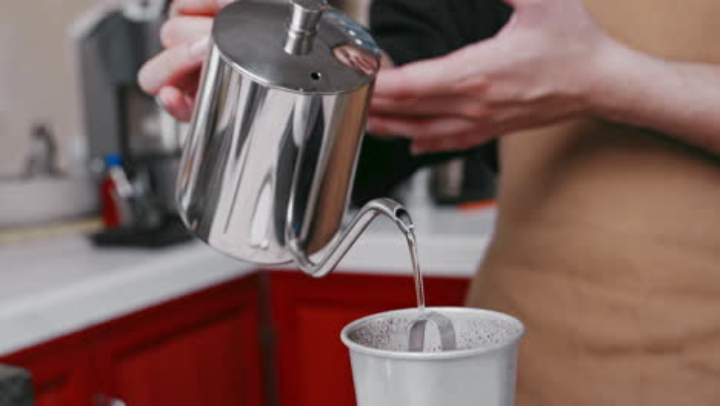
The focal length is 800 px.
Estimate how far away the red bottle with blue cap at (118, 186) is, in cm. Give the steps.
Opposite edges: (115, 153), (115, 226)
True size ≈ 14.7 cm
Apparent size = 226 − 153 = 73 px
Depth = focal length × true size ÷ apparent size = 800 × 14.7 ÷ 73 = 161.1 cm
